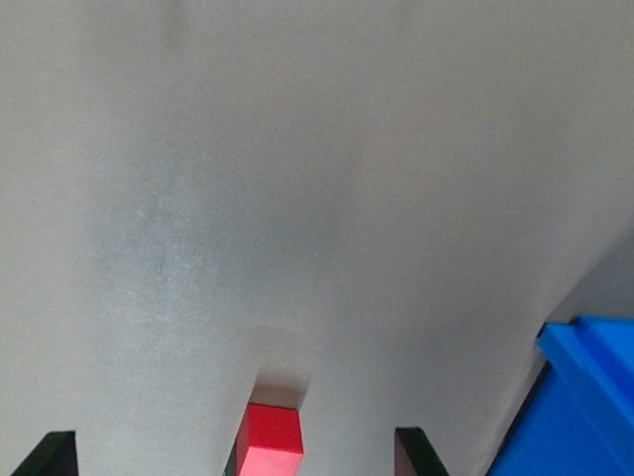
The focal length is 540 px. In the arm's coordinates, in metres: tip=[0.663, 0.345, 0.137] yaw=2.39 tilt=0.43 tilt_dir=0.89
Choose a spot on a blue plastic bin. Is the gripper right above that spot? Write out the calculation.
Blue plastic bin: at (609, 441)
Going straight down, the gripper lands at: (238, 219)
Offset right in the picture ≈ 0.192 m
Offset up in the picture ≈ -0.100 m
Picture right, in the arm's axes = (cos(yaw), sin(yaw)) = (cos(2.39), sin(2.39)) = (-0.731, 0.683)
Picture up, in the arm's axes = (-sin(yaw), cos(yaw)) = (-0.683, -0.731)
Move = offset right × picture right + offset up × picture up = 0.192 × (-0.731, 0.683) + (-0.100) × (-0.683, -0.731) = (-0.072, 0.204) m
Target = tip + move = (0.663, 0.345) + (-0.072, 0.204) = (0.591, 0.549) m
Distance to move = √((-0.072)² + 0.204²) = 0.216 m
Lined up (within 0.02 m)? 0.216 ≥ 0.02, so no
